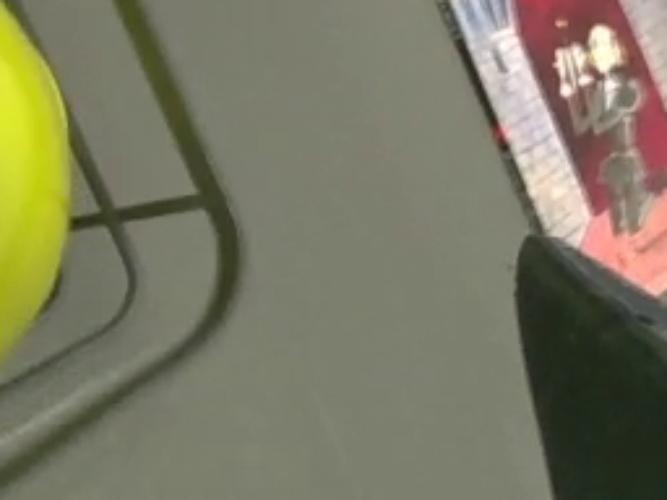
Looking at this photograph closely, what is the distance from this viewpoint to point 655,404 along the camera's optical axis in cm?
10.3

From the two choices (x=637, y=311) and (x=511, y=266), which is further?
(x=511, y=266)

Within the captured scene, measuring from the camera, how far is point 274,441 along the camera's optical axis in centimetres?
34.9

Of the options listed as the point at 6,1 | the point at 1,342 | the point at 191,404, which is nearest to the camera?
the point at 1,342

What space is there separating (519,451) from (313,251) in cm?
12.1

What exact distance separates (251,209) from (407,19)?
4.29 inches

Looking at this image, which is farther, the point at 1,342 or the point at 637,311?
the point at 1,342

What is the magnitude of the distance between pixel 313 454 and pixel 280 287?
57 millimetres

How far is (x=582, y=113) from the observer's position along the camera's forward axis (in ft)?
1.466

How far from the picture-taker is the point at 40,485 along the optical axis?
0.985ft

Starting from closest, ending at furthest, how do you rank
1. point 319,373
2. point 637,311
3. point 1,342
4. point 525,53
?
point 637,311 < point 1,342 < point 319,373 < point 525,53

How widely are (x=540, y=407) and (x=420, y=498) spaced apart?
9.75 inches

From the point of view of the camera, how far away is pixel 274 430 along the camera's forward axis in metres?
0.349

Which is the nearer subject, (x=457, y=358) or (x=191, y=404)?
(x=191, y=404)

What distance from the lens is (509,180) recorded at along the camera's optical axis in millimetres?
424

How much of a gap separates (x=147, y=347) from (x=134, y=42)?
9.8 centimetres

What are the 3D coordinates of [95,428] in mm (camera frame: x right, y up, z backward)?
(-72, -53, -311)

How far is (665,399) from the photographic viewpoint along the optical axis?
0.101 meters

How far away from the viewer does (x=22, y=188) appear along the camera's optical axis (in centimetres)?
18.8

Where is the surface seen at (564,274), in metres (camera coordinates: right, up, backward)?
(0.029, -0.003, -0.132)

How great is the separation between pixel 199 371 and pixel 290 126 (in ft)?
0.301

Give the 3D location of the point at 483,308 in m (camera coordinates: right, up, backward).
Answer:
(0.058, -0.022, -0.409)

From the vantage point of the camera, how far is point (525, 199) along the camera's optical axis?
42.6 cm
